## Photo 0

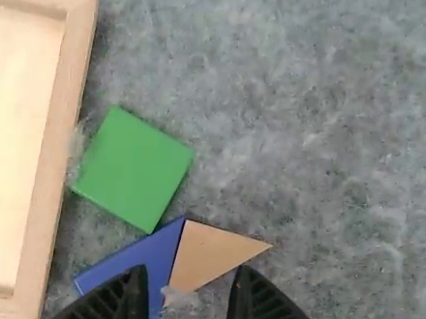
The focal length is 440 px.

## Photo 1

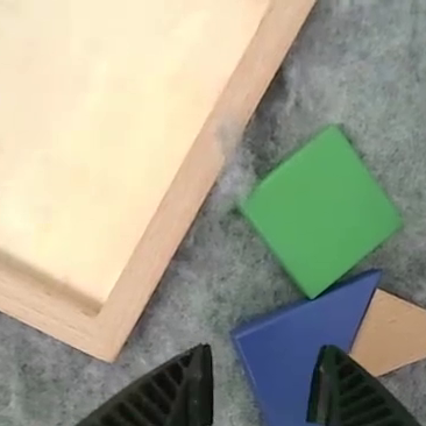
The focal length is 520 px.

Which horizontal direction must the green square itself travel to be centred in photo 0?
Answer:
right
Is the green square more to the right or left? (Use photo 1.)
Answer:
right
